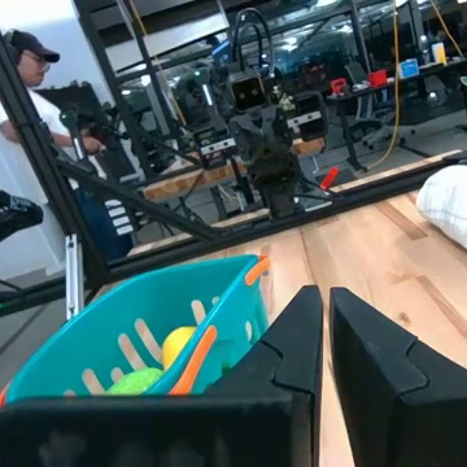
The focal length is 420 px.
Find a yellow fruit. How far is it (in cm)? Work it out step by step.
Pixel: (171, 339)
Endpoints: (162, 360), (185, 327)
Apparent size = √((185 − 162)² + (360 − 327)²) = 40 px
Real size ≈ 4.2 cm
Distance from the camera = focal length × real size / apparent size = 420 × 4.2 / 40 = 44.1 cm
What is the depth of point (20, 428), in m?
0.035
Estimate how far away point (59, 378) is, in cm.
36.2
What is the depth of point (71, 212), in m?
0.733
